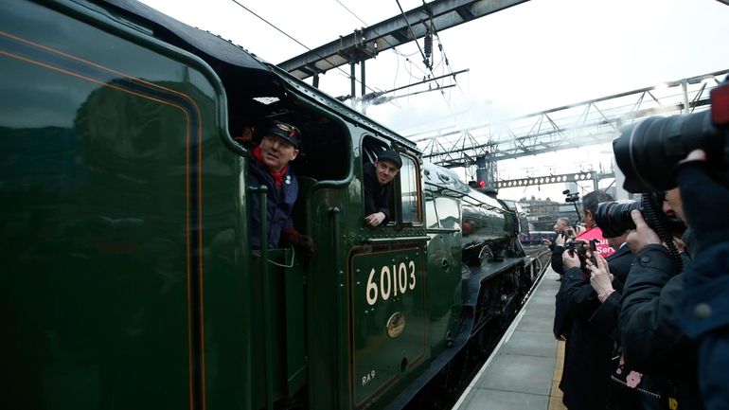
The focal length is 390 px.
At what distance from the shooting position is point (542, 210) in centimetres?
6234

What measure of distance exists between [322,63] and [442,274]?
7903 millimetres

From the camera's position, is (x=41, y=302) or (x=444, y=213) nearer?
(x=41, y=302)

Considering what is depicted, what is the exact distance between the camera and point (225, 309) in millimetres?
1646

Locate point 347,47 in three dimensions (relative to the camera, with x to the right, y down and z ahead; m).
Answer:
(-0.40, -3.84, 9.62)

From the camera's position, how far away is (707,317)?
32.1 inches

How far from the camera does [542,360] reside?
15.5 ft

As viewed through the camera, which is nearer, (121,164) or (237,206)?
(121,164)

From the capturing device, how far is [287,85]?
2232mm

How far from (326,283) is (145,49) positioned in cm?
157

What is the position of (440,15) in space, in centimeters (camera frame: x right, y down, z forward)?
(173, -430, 895)

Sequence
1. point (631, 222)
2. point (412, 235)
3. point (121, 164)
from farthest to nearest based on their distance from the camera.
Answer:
point (412, 235) → point (631, 222) → point (121, 164)

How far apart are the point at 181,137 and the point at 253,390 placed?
4.23 ft

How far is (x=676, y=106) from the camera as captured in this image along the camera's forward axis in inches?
563

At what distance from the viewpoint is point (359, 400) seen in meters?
2.63

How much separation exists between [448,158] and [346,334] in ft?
84.2

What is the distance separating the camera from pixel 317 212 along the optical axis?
2465 mm

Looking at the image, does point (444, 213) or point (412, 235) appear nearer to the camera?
point (412, 235)

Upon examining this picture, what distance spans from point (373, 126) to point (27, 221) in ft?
7.77

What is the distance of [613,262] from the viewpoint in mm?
2252

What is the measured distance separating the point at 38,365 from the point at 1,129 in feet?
2.14

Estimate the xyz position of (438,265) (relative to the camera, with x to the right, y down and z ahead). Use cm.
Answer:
(79, 64, 418)

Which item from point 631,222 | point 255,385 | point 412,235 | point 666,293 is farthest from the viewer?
point 412,235
